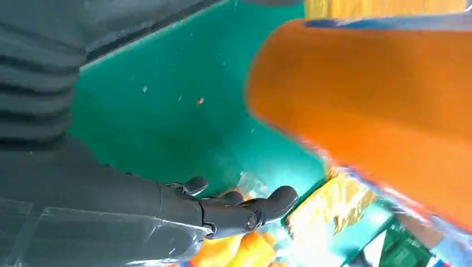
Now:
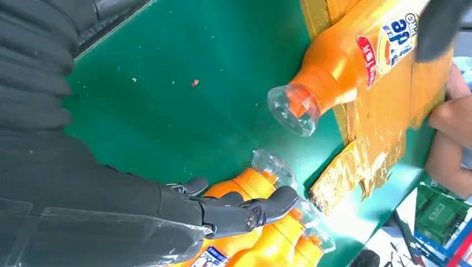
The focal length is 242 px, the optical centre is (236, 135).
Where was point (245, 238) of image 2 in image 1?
[220, 257]
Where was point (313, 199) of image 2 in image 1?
[288, 228]
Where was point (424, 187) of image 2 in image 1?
[393, 231]
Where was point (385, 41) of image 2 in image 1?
moved
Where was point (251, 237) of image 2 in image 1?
[225, 256]
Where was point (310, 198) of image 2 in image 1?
[286, 226]
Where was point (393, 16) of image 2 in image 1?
moved
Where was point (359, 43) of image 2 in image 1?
moved
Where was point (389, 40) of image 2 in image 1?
moved
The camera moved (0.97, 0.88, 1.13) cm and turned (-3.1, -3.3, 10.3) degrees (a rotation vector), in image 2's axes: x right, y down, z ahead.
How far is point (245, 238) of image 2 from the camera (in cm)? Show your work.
In image 1: (220, 257)
Lens distortion: small
Corrected for the turn = (220, 257) rotated by (3.1, 3.3, -10.3) degrees = (254, 241)
Shift in x = 254 - 245 = 9 px, too small to triangulate
Estimated depth ≈ 24.6 cm
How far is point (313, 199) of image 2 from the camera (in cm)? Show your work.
In image 1: (288, 228)
Lens distortion: small
Corrected for the turn = (288, 228) rotated by (3.1, 3.3, -10.3) degrees = (316, 203)
Shift in y = 203 - 199 = 4 px, too small to triangulate
Estimated depth ≈ 42.7 cm
